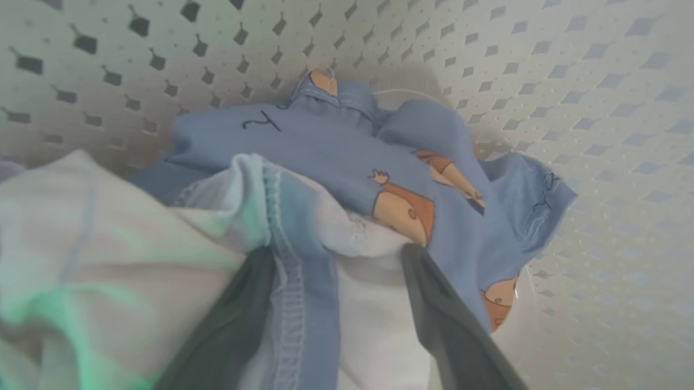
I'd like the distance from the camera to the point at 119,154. 12.8 centimetres
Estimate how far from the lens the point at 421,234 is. 11.3 centimetres
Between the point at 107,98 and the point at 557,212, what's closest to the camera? The point at 107,98
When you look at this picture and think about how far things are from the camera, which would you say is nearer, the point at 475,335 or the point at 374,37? The point at 475,335
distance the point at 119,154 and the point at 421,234 11.7 centimetres
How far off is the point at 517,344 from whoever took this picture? 19.6 centimetres
